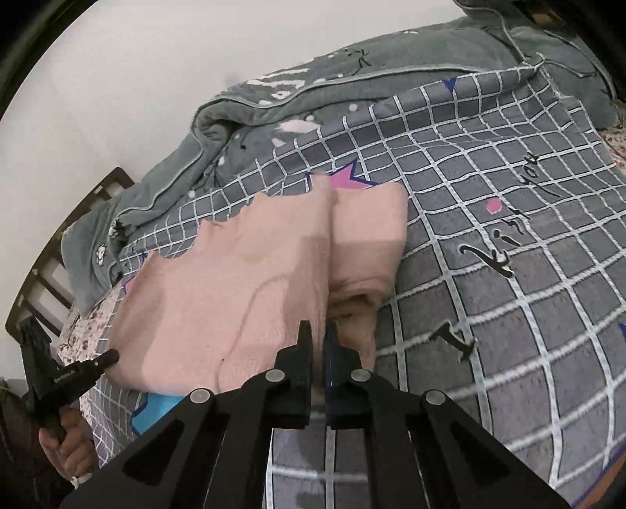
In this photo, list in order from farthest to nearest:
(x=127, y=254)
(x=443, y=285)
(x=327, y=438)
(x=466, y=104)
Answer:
(x=127, y=254)
(x=466, y=104)
(x=443, y=285)
(x=327, y=438)

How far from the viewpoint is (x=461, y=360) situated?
10.7 centimetres

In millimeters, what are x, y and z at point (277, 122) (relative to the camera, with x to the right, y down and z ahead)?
(-71, -258, 374)

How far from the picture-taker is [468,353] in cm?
10.7

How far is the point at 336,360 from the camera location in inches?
3.53

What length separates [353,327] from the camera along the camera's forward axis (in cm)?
14.8

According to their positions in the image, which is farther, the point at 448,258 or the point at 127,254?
the point at 127,254

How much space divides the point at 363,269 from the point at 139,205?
63.1cm

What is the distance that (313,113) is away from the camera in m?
0.348

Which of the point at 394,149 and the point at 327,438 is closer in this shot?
the point at 327,438

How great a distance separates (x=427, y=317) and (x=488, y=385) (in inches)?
2.33

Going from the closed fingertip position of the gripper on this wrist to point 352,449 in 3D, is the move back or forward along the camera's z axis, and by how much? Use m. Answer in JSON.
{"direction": "back", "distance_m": 0.025}

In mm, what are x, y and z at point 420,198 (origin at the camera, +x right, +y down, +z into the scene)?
(102, -68, 218)

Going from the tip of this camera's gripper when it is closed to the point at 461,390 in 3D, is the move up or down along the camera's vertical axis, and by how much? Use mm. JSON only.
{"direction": "down", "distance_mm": 27}

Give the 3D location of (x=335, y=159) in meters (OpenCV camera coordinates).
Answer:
(0.027, -0.166, 0.347)

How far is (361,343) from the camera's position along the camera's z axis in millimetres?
142

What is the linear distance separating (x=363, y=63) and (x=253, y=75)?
1.561 ft

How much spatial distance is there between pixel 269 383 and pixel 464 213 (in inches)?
7.77

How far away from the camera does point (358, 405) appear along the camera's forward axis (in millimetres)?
69

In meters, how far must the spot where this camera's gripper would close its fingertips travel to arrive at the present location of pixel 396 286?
0.072

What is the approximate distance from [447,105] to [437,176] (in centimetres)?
14.6

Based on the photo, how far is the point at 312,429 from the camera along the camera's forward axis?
121 millimetres

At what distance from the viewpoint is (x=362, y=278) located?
15.1cm

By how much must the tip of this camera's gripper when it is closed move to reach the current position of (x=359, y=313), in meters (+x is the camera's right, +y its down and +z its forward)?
(0.026, -0.006, 0.024)

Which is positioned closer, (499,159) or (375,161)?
(499,159)

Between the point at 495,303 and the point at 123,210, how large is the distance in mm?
753

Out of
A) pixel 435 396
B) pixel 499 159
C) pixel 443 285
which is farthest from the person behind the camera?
pixel 499 159
